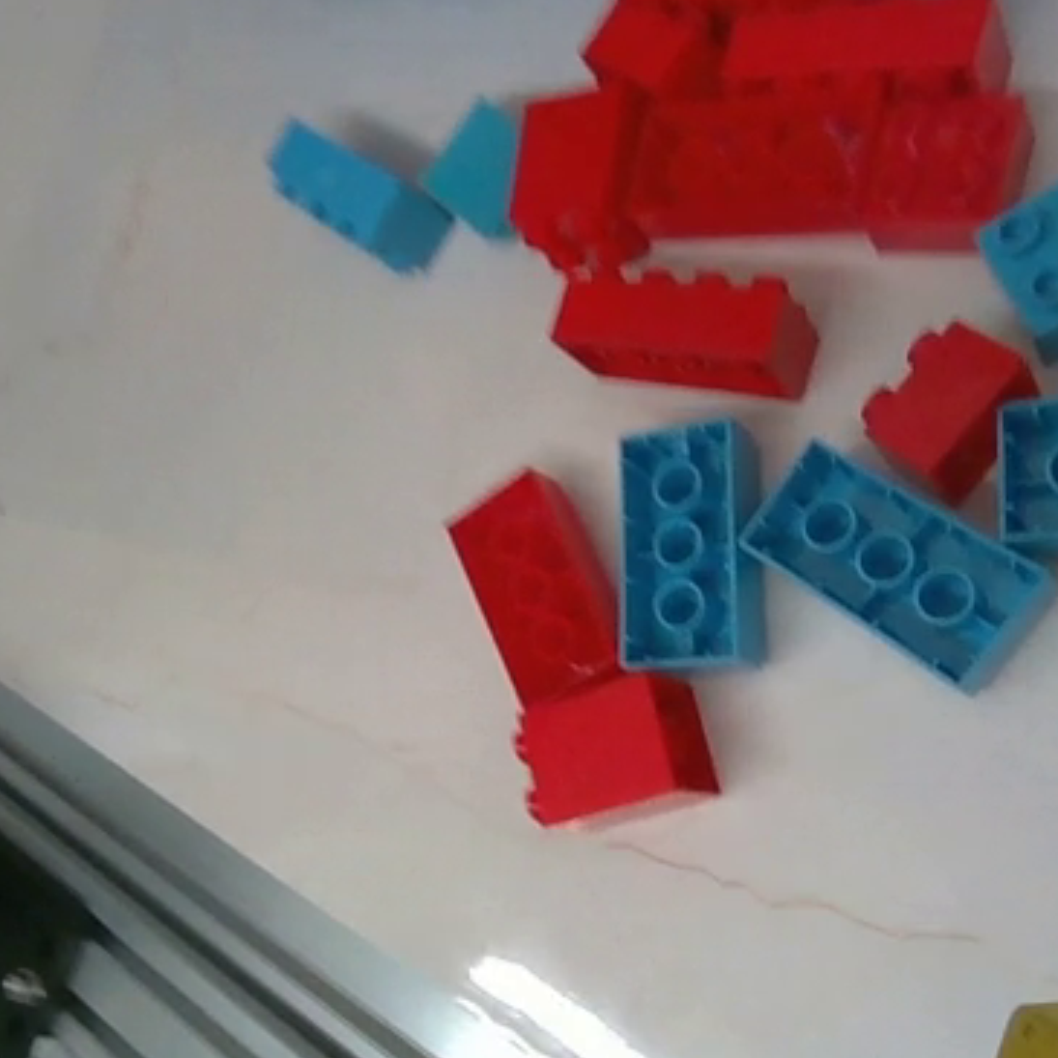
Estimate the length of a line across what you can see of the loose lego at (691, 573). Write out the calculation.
Actual size: about 6.3 cm
Edges: (689, 427), (693, 668)
Size in the image = sqrt((693 - 689)^2 + (668 - 427)^2) = 241 px
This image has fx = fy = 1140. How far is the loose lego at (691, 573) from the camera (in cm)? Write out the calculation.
Distance from the camera = focal length * actual size / size in the image = 1140 * 6.3 / 241 = 29.8 cm
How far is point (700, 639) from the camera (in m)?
0.29
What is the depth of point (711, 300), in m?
0.29
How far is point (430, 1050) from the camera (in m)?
0.34
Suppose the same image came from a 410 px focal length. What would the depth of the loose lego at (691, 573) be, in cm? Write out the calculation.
Distance from the camera = focal length * actual size / size in the image = 410 * 6.3 / 241 = 10.7 cm
